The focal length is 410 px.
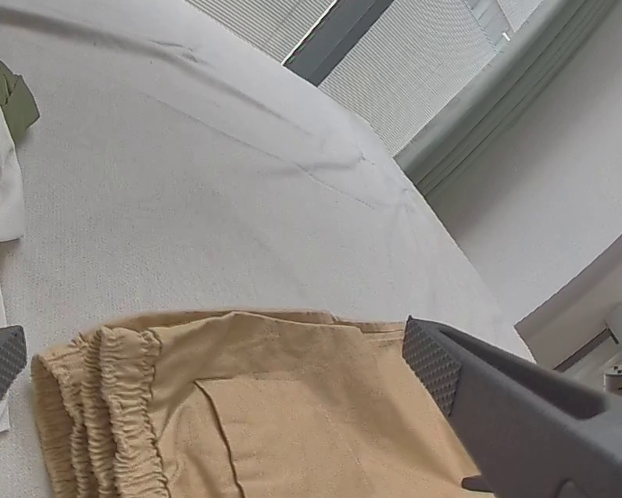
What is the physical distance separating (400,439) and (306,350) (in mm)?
139

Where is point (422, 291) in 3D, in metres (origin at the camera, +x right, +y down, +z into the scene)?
(0.196, 0.078, 0.743)

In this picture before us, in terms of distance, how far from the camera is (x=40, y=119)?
0.278 m

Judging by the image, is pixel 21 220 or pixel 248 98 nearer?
pixel 21 220

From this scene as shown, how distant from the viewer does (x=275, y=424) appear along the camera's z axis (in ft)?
0.872

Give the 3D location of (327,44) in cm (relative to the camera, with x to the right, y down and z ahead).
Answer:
(8.5, -71.4, 133.0)

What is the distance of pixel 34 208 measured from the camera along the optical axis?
0.236 meters

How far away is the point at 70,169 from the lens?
0.280m

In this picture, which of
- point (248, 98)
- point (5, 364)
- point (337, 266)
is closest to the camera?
point (5, 364)

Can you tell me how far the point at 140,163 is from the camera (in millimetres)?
356

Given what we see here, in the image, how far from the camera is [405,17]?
52.95 inches

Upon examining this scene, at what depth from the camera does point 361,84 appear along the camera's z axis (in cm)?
151.8

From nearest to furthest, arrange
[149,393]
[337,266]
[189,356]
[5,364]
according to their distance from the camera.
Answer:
[5,364] < [149,393] < [189,356] < [337,266]

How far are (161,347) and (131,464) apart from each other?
5.8cm

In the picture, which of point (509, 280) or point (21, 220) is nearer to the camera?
point (21, 220)

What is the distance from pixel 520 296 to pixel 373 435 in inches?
71.95

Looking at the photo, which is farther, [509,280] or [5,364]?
[509,280]

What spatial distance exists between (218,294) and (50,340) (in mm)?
155

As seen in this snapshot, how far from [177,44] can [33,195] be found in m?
0.513

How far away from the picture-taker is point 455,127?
1.799 m

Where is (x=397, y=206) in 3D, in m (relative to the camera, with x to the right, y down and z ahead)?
(0.216, -0.101, 1.029)

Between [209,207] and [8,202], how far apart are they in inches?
8.59

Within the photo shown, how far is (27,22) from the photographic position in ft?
1.054
